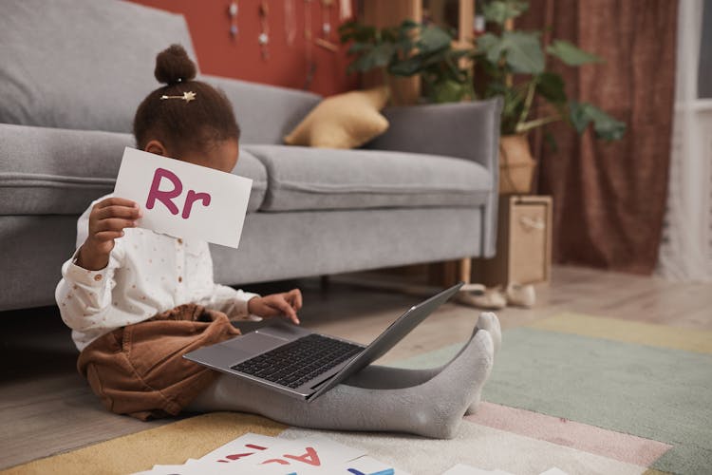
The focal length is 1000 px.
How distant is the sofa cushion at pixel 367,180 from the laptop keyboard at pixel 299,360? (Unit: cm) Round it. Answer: about 73 cm
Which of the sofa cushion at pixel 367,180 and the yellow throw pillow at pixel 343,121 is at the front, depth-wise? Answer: the sofa cushion
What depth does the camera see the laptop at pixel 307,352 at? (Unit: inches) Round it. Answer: about 58 in
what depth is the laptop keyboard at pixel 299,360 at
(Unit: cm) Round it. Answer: about 144 cm
